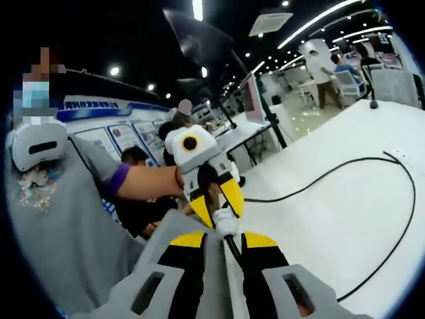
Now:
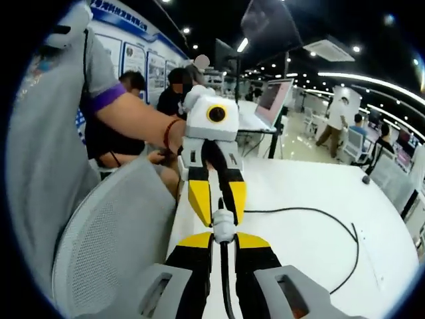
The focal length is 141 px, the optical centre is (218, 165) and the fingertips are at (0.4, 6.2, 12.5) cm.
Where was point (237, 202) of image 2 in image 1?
[230, 197]
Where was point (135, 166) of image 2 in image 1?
[167, 220]
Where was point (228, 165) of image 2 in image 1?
[218, 173]
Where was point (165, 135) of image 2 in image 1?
[177, 182]
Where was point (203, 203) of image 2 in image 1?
[203, 214]
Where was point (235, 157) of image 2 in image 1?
[224, 163]
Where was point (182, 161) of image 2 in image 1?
[185, 193]
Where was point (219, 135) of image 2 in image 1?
[205, 156]
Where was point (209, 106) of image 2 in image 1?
[181, 142]
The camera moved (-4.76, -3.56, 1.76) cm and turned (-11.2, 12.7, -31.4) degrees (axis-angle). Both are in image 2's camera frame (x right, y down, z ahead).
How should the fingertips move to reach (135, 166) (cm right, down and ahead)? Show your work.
In image 1: (167, 220)
Lens distortion: too large to triangulate
Depth ≈ 26.7 cm
Right of the camera ≈ -18.1 cm
Down from the camera ≈ 0.1 cm
From the fingertips = (right, down, depth) - fingertips = (-18.1, 0.1, 26.7) - (0.4, 6.2, 12.5) = (-18.5, -6.1, 14.2) cm
Between the fingers? no
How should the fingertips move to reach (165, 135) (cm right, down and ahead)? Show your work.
In image 1: (177, 182)
Lens distortion: too large to triangulate
Depth ≈ 29.0 cm
Right of the camera ≈ -11.8 cm
Down from the camera ≈ -6.6 cm
From the fingertips = (right, down, depth) - fingertips = (-11.8, -6.6, 29.0) - (0.4, 6.2, 12.5) = (-12.2, -12.8, 16.5) cm
Between the fingers? no
